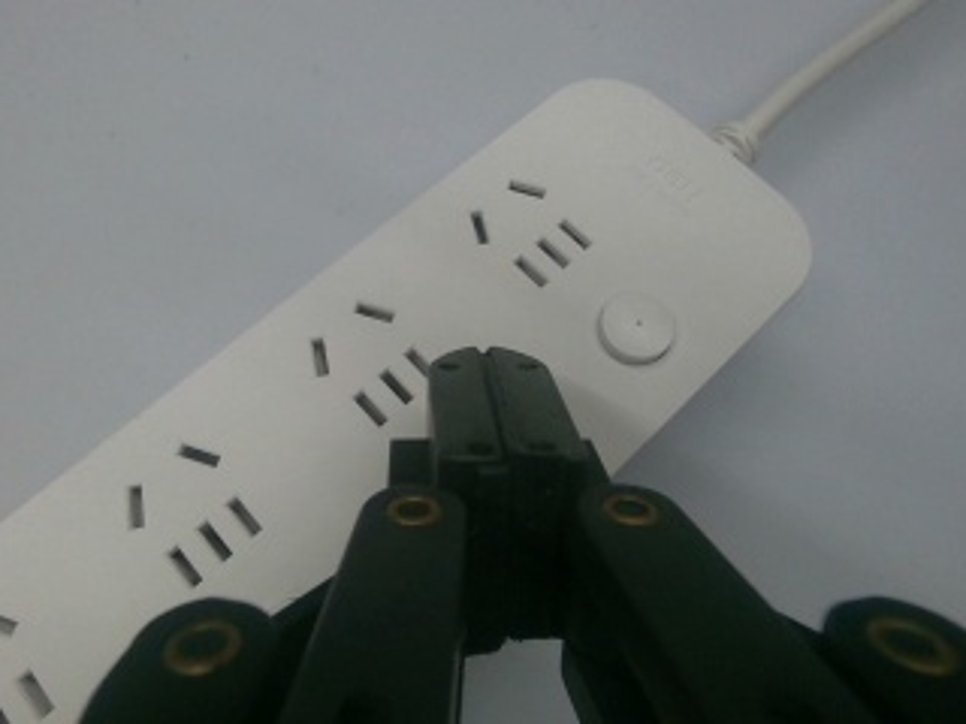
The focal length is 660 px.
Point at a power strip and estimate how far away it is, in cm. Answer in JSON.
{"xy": [602, 251], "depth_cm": 13.1}
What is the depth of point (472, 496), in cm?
7.5
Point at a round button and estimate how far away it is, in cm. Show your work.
Position in the image: (638, 324)
Opposite edges: (599, 328), (674, 328)
Span in pixels = 674 - 599 = 75 px
Real span ≈ 1.4 cm
Distance from the camera = focal length * real span / span in pixels = 660 * 1.4 / 75 = 12.3 cm
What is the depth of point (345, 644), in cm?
5.4
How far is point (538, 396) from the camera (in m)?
0.085
